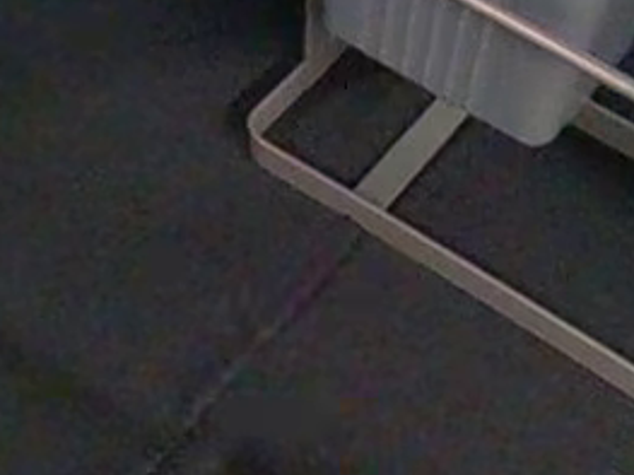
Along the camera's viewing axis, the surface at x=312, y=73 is 27cm out.
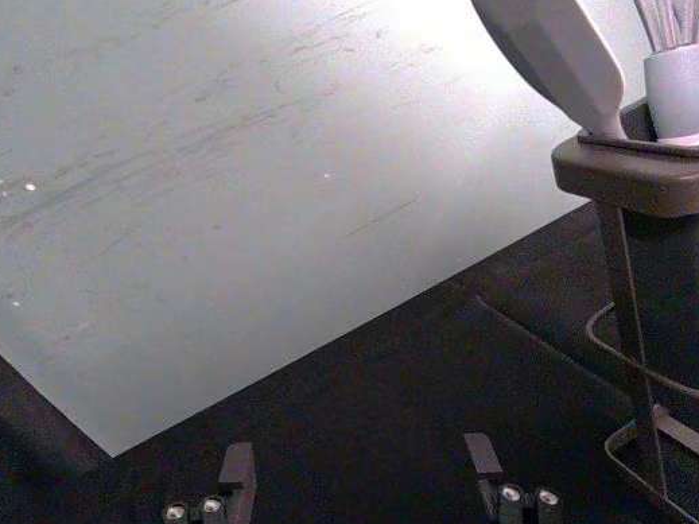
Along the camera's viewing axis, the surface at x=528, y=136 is 82cm out.
